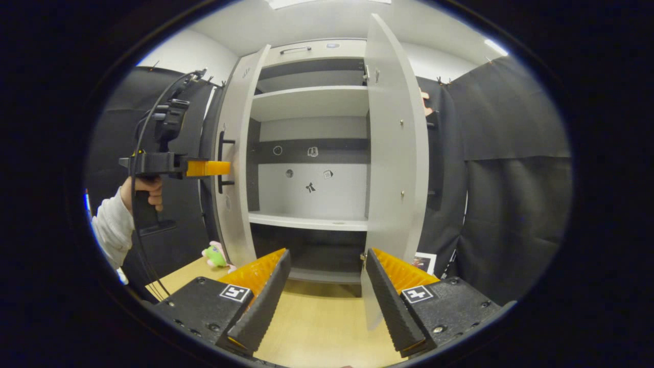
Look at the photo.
[request] Which sits closer to the camera, the small plush toy near (215,255) or the pale grey shoe cabinet near (311,102), in this frame?
[reply] The pale grey shoe cabinet is the nearer one.
[request] camera to the surface at (208,123) longer than camera to the surface at (291,109)? Answer yes or no.
[reply] yes
[request] Does the surface at (425,213) or the surface at (355,222) sit farther from the camera?
[reply] Looks like the surface at (425,213).
[request] The surface at (388,238) vs the surface at (337,222), which is nearer the lens?
[reply] That's the surface at (388,238).
